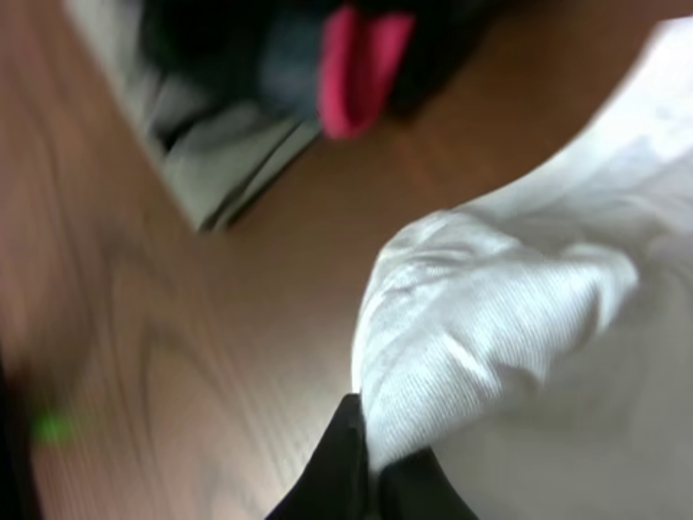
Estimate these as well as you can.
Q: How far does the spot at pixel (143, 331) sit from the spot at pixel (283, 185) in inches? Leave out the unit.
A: 5.9
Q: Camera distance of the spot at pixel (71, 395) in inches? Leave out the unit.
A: 14.6
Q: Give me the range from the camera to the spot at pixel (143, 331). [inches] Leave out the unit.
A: 13.7
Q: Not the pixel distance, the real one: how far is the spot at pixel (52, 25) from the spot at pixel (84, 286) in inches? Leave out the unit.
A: 12.0
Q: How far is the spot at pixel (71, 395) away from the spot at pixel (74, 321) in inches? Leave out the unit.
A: 2.3
